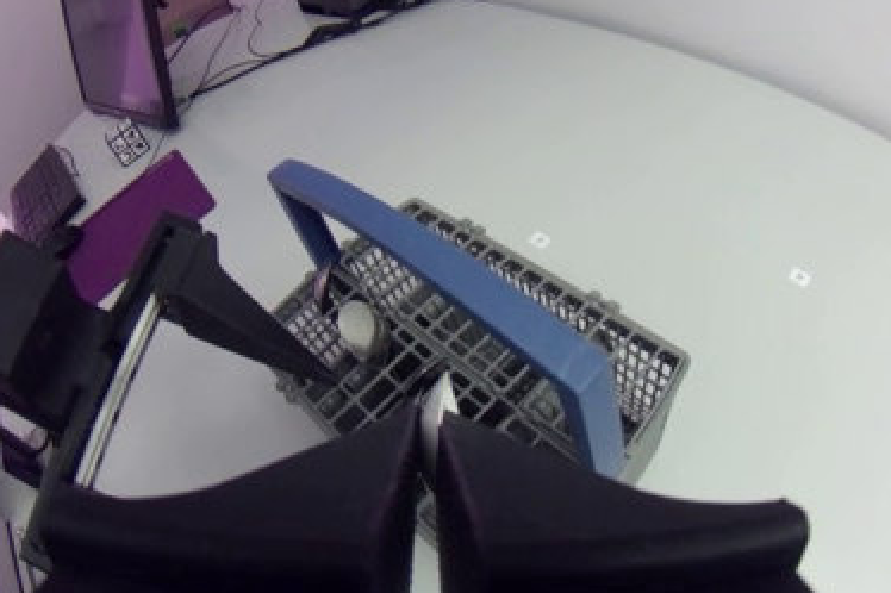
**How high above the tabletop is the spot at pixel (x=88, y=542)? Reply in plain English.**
It's 32.2 centimeters up.

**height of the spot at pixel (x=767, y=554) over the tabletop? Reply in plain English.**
It's 30.3 centimeters up.

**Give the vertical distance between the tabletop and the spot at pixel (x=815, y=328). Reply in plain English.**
It's 0.0 centimeters up.

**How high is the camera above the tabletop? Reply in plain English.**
The camera is at 35.4 centimeters.

